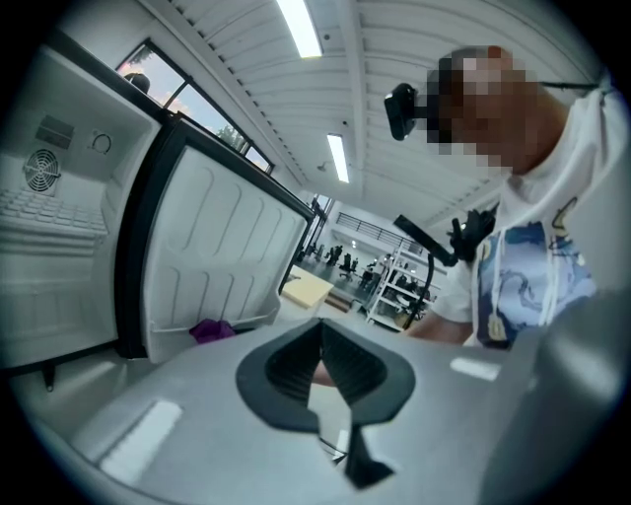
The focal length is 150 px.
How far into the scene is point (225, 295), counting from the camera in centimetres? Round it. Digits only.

27

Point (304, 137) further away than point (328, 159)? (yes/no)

No

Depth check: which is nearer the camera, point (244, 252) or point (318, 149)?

point (244, 252)

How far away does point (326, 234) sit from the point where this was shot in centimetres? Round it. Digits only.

439

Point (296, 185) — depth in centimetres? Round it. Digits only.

404

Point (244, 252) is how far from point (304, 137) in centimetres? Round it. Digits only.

284

